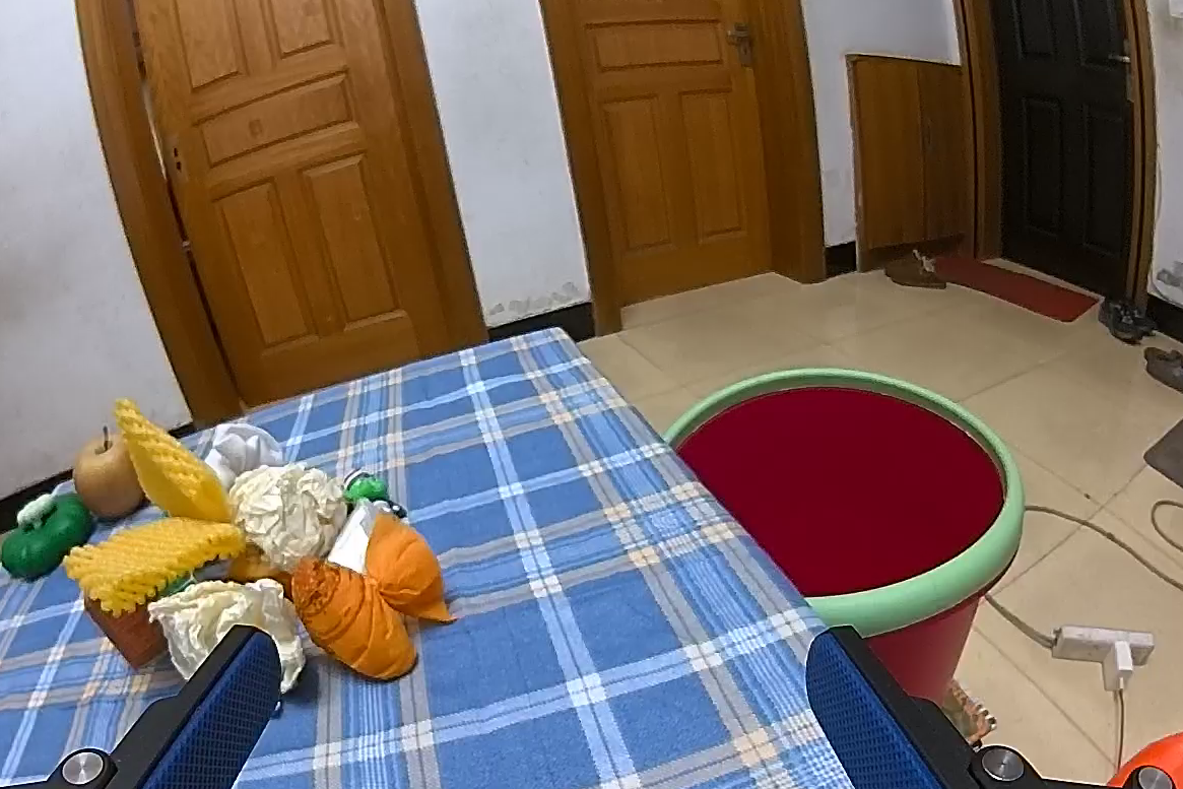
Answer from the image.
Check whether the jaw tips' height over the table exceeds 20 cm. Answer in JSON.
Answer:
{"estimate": false}
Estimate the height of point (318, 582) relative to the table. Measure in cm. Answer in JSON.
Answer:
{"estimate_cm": 4.4}
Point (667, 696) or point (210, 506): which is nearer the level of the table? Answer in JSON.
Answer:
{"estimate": "point (667, 696)"}
